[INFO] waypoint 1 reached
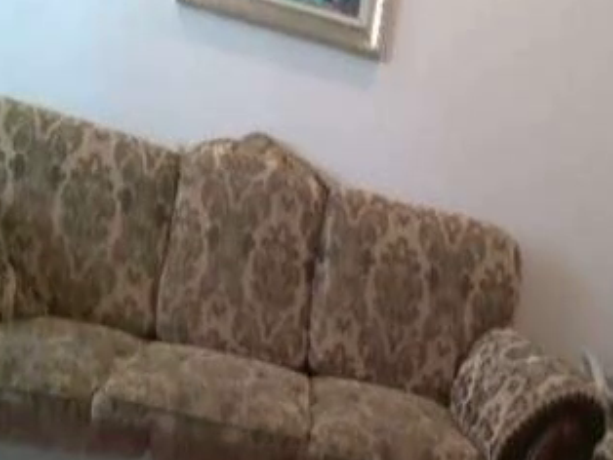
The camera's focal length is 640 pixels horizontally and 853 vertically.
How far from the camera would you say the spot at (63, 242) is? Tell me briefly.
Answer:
That's 7.7 ft.
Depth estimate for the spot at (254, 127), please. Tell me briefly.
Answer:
I'd say 8.9 ft.
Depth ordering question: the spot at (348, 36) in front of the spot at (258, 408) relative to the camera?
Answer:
No.
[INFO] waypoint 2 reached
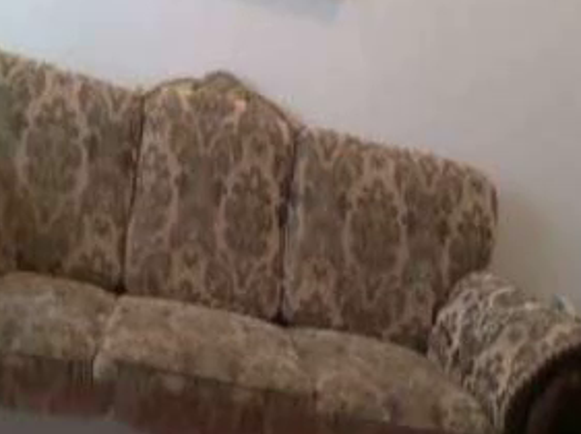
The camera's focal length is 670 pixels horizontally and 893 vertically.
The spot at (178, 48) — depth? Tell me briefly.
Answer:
It's roughly 8.6 ft from the lens.
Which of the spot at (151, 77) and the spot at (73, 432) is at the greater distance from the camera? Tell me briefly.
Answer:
The spot at (151, 77), it's more distant.
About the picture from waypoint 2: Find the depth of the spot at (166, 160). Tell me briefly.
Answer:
7.7 ft.
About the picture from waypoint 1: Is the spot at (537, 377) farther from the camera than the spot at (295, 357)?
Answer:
No.
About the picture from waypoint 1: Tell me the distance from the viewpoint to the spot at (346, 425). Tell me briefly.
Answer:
6.0 ft, roughly.
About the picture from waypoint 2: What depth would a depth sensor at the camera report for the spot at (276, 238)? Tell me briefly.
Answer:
That's 7.9 ft.
